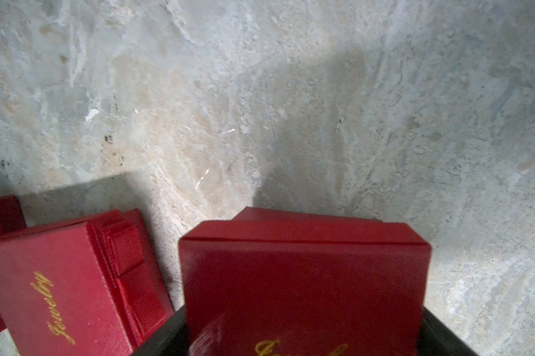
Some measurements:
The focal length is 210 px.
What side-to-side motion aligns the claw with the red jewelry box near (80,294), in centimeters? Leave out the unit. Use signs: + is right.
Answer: -12.0
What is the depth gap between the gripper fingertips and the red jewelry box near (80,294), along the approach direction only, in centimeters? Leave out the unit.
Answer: 1.4
